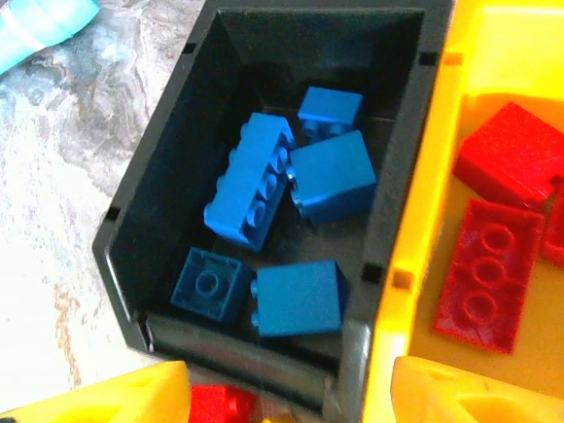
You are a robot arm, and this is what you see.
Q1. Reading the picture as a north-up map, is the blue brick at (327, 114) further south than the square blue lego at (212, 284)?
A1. No.

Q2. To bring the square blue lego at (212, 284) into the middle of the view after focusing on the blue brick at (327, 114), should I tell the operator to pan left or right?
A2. Left.

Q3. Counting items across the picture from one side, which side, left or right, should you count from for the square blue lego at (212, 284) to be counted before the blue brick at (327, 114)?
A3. Left.

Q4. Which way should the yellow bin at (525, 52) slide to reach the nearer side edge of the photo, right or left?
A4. Right.

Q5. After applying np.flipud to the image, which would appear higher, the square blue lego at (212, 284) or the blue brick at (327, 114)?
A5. The square blue lego.

